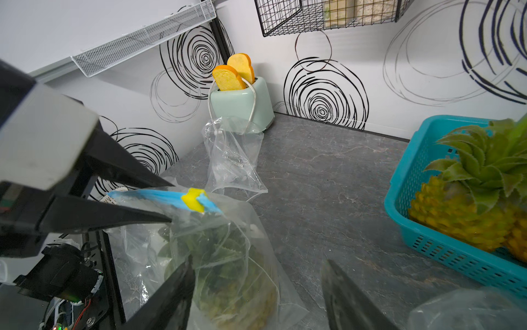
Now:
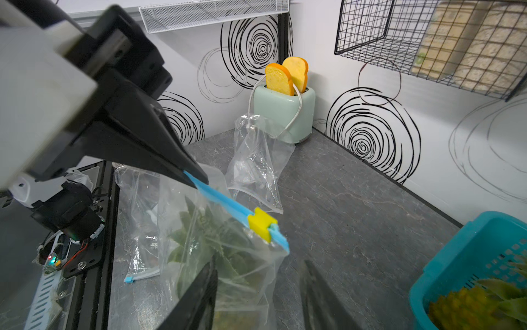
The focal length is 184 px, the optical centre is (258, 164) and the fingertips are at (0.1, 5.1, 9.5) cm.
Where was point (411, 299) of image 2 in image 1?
[388, 212]
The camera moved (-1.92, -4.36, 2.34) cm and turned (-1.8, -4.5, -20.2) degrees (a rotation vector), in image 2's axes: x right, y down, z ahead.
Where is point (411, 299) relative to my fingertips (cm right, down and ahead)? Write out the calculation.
Match in image 1: (388, 212)
Lens distortion: small, but non-square pixels can throw off triangulation
Depth by eye ≈ 23.5 cm
Right of the camera ≈ 19.7 cm
Down from the camera ≈ 16.1 cm
From the fingertips = (right, down, depth) − fingertips = (19.7, 16.1, 23.5) − (0.1, 5.1, 9.5) = (19.6, 11.0, 14.0) cm
Is that point where the fingertips would close? no
